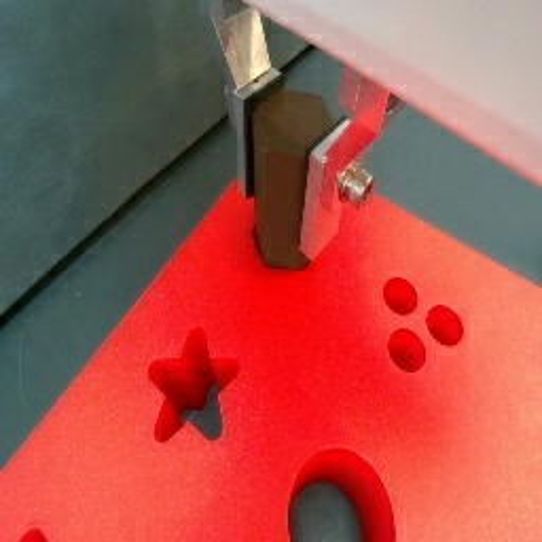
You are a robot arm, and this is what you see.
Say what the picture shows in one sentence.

The picture shows a gripper holding a brown faceted peg at a red board with shaped cutouts.

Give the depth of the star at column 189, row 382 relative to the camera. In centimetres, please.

15.2 cm.

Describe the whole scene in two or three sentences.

A gripper with two metal jaws holds a dark brown prism-shaped peg upright over a bright red board. The board has a star-shaped opening, a larger rounded opening and a cluster of three small round holes. It rests on a dark grey-green surface.

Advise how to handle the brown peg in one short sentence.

Grip it firmly by its flat sides and keep it upright.

